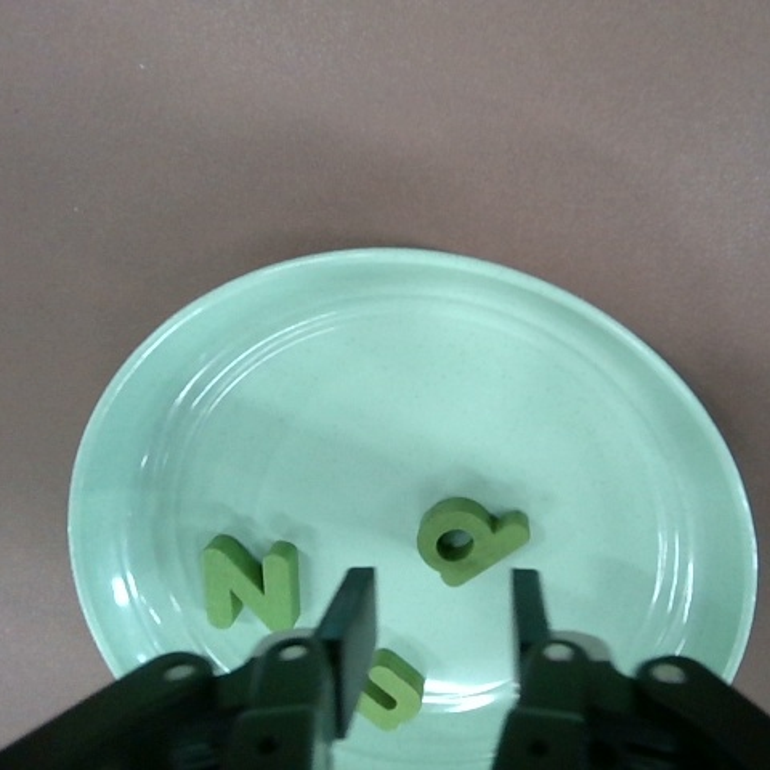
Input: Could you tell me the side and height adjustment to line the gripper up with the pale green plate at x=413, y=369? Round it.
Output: Translate 1 centimeter to the left and 7 centimeters up.
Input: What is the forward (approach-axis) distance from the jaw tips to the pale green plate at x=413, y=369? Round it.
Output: Roughly 2 centimeters ahead of the tips.
